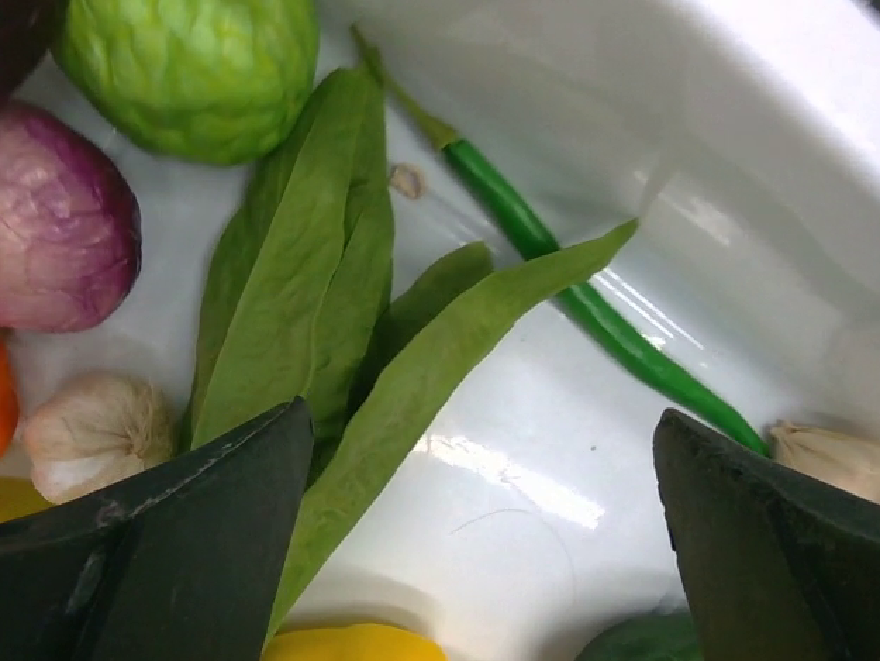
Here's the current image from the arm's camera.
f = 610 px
The forward offset of the purple onion near <21, 226> from the gripper's fingertips along the approach axis is 48 mm.
I need to move sideways to line up with the purple onion near <21, 226>, and the move is 126 mm to the left.
